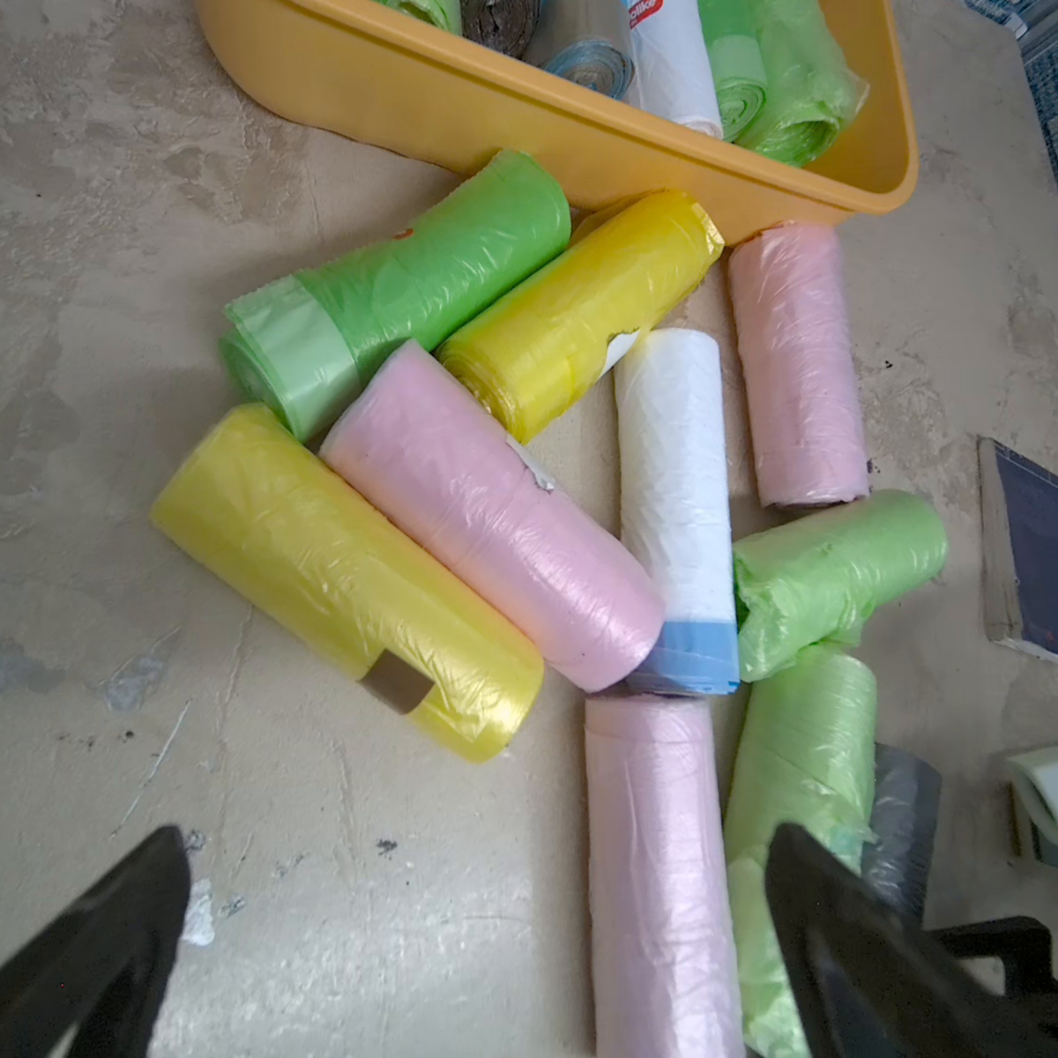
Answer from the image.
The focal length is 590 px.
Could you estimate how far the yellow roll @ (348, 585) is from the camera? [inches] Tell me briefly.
The yellow roll @ (348, 585) has a depth from the camera of 6.8 inches.
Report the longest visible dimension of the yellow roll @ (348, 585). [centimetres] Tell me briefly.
The physical length of the yellow roll @ (348, 585) comes to roughly 12.6 centimetres.
